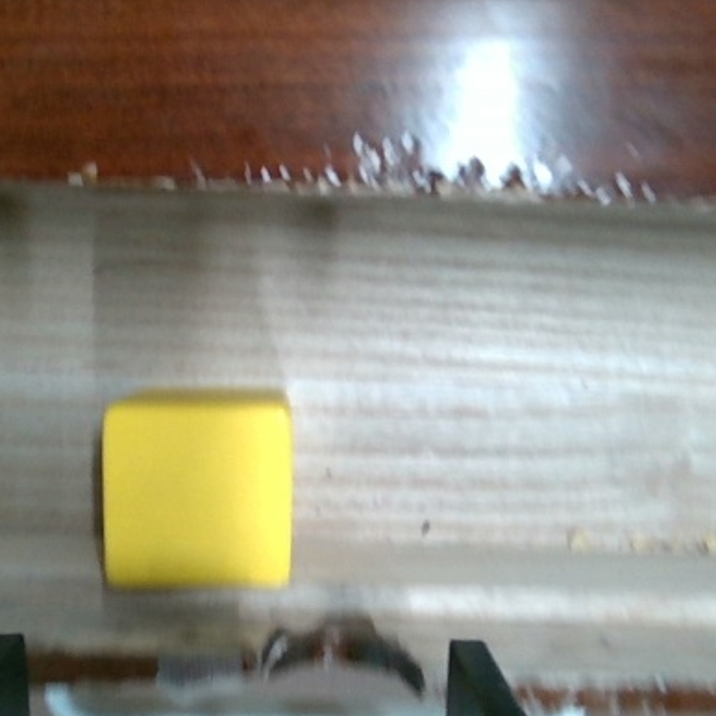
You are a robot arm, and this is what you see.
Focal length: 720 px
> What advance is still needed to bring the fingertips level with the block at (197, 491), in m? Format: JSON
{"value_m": 0.027}
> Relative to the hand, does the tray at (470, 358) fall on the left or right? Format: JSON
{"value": "right"}
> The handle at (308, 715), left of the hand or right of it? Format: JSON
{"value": "right"}
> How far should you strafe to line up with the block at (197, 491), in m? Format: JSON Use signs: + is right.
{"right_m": -0.014}
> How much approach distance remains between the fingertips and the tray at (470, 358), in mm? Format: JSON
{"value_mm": 78}
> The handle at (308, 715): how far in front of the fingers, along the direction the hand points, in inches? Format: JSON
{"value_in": 1.9}
